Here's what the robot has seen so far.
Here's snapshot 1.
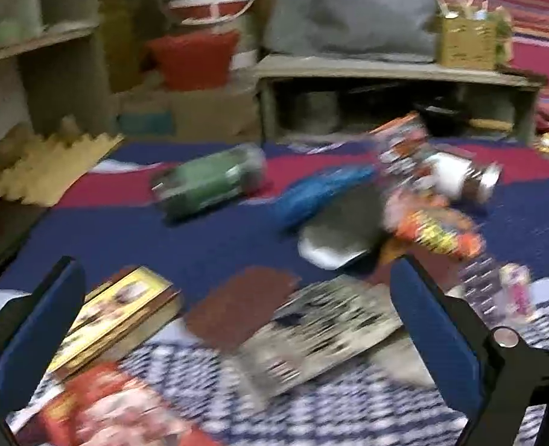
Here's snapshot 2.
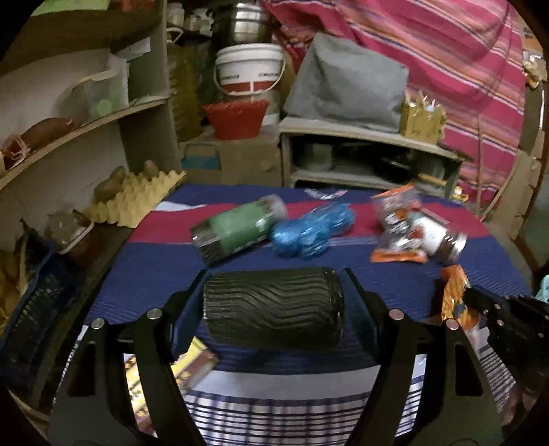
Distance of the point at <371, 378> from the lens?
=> 144 mm, roughly.
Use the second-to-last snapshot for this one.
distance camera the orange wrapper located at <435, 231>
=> It's 316 mm away.
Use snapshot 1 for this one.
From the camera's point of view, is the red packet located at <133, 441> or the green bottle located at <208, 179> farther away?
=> The green bottle, by depth.
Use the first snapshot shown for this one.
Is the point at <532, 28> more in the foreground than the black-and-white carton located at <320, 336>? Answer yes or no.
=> No
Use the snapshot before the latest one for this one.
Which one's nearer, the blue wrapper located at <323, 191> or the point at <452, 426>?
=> Going with the point at <452, 426>.
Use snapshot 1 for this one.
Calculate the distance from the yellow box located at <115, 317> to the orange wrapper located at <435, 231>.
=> Close to 275 mm.
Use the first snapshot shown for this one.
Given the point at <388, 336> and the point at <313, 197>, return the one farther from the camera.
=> That would be the point at <313, 197>.
